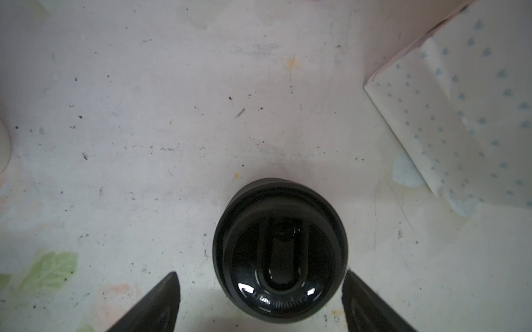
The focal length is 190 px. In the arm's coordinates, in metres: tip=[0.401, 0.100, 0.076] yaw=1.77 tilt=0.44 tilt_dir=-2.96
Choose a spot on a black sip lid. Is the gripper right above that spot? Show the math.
Black sip lid: at (279, 246)
Going straight down, the gripper lands at: (258, 266)
Gap right in the image ≈ 0.012 m
Gap up in the image ≈ 0.011 m
Image right, in the arm's axes = (cos(yaw), sin(yaw)) = (cos(1.77), sin(1.77)) = (-0.198, 0.980)
Image up, in the arm's axes = (-sin(yaw), cos(yaw)) = (-0.980, -0.198)
Move = gap right × image right + gap up × image up = 0.012 × (-0.198, 0.980) + 0.011 × (-0.980, -0.198) = (-0.013, 0.010) m
New position = tip + move = (0.401, 0.100) + (-0.013, 0.010) = (0.388, 0.110) m
Distance to move = √((-0.013)² + 0.010²) = 0.016 m
Lined up (within 0.02 m)? 0.016 < 0.02, so yes
